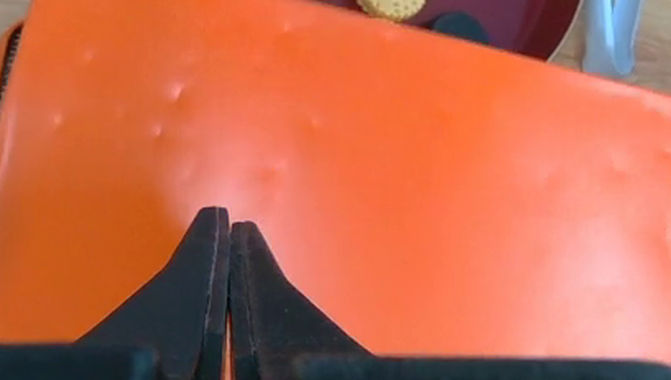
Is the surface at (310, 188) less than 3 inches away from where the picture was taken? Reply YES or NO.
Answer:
NO.
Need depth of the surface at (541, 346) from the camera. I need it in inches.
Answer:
9.1 inches.
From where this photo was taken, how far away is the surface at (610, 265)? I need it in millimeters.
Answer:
243 millimeters.
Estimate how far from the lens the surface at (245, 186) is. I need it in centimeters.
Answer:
20.6 centimeters.
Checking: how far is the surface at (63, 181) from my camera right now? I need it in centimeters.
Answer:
18.7 centimeters.
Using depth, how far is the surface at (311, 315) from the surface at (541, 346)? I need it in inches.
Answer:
6.1 inches.
